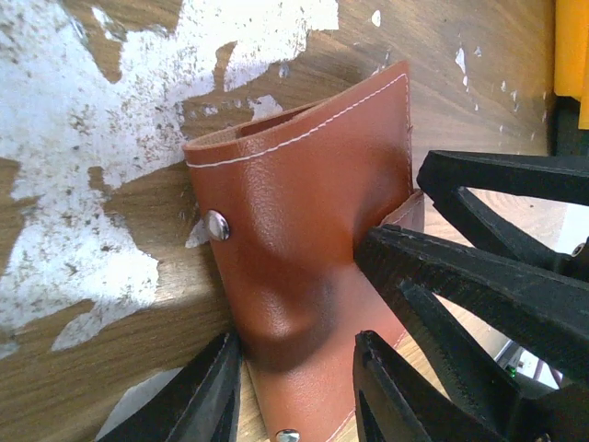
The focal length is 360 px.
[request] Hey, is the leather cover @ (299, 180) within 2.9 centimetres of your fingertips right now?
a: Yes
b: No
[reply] b
